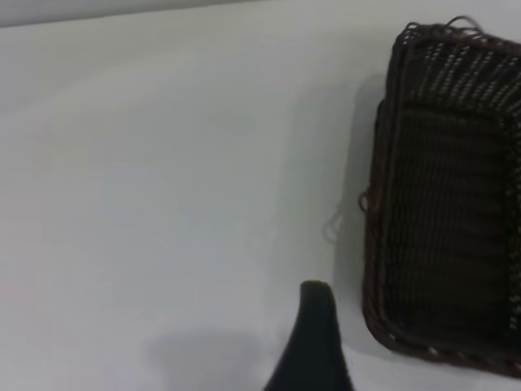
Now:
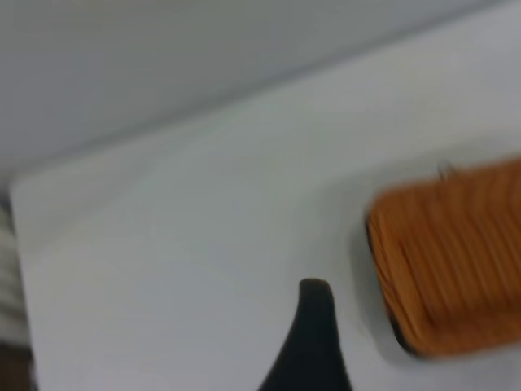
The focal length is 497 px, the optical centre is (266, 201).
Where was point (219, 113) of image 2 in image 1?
[214, 14]
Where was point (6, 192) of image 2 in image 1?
out of view
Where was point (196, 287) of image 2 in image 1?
[133, 234]
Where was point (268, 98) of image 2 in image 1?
[283, 11]
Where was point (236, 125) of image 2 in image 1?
[234, 35]
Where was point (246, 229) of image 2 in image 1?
[216, 174]
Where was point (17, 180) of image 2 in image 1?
out of view
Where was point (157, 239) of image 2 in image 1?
[95, 159]
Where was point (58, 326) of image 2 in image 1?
out of view
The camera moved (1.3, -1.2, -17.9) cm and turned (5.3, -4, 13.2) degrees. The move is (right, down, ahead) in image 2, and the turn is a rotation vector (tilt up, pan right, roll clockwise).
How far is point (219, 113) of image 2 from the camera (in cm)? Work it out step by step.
Same point in image 1: (214, 14)
Lens distortion: small
Corrected for the turn = (214, 14) rotated by (-5.3, 4, -13.2) degrees = (215, 78)
Shift in y = 78 - 113 = -35 px
Pixels from centre = 78 - 201 = -123 px
Depth = (focal length × move down - pixels from centre × move ahead) / shift = (497 × (-1.2) - (-123) × (-17.9)) / (-35) = (-596.4 - 2201.7) / (-35) = -2798.1 / (-35) = 79.9 cm
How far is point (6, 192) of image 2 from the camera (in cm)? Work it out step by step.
Same point in image 1: out of view, so can't triangulate
Depth by eye ≈ 81.2 cm
